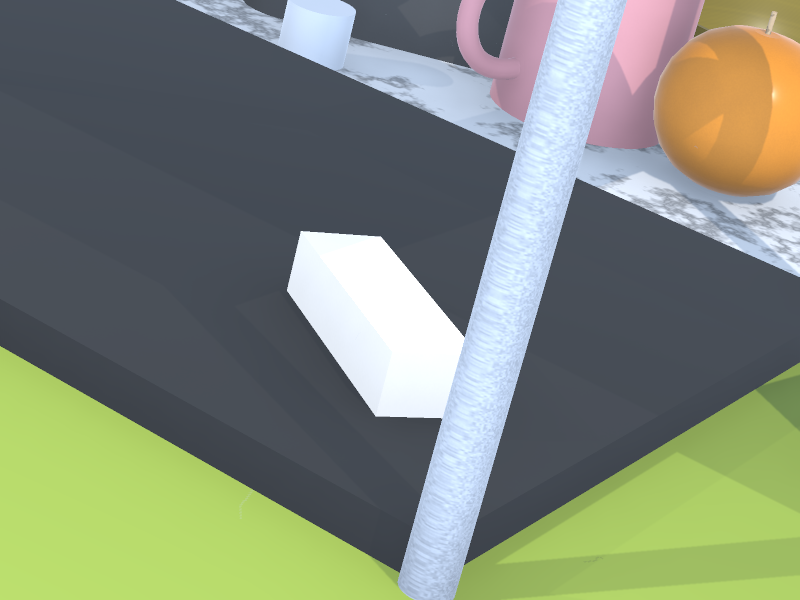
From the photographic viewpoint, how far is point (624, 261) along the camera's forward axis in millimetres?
790

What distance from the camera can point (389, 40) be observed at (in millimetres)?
1017

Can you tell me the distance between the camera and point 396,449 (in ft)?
1.985

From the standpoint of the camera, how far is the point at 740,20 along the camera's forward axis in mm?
1099

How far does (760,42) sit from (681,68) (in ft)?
0.117

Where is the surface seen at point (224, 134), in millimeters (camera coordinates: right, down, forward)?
(-69, -65, 813)

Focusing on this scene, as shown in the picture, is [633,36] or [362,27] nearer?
[633,36]

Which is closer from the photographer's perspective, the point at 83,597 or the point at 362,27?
the point at 83,597

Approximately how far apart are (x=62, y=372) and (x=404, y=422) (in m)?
0.104

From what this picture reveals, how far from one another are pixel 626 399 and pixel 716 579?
8.4cm

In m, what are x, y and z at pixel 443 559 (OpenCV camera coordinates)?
(0.012, 0.069, 0.555)

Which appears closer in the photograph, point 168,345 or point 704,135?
point 168,345

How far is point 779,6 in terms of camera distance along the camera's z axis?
3.613 ft

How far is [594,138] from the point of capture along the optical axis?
95.2cm

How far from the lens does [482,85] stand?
997 millimetres

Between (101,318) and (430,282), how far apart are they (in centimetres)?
13.5

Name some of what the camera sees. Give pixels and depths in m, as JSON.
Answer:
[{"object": "block", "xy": [376, 323], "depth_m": 0.629}]

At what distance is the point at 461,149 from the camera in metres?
0.864
